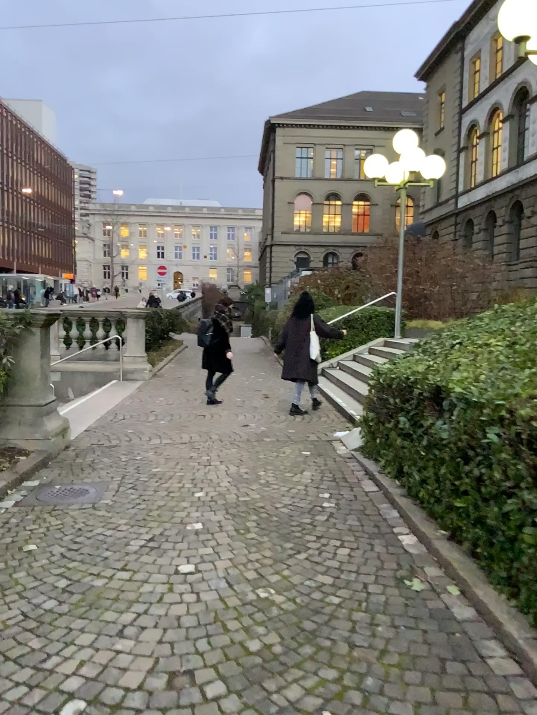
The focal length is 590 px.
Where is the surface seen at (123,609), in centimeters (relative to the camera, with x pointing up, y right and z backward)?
(-125, -69, -284)

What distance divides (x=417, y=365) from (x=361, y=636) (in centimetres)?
255

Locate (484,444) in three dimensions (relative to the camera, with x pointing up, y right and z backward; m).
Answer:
(-0.51, 1.17, -3.19)

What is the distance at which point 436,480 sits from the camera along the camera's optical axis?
3.79 meters

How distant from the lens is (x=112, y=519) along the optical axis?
4000 millimetres

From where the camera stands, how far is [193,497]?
4430mm

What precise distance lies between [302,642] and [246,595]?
1.60 feet

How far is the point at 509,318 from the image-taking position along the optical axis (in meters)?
4.83

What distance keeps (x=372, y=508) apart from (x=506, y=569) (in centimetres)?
144

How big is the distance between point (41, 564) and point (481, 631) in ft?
7.69

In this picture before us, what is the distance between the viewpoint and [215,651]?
8.23 ft

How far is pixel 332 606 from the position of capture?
287cm

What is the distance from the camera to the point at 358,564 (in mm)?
3320

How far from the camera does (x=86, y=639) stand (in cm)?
259

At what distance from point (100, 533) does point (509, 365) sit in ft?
9.00

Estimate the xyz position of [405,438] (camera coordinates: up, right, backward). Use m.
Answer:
(-0.68, 1.06, -4.55)

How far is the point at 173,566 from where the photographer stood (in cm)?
328
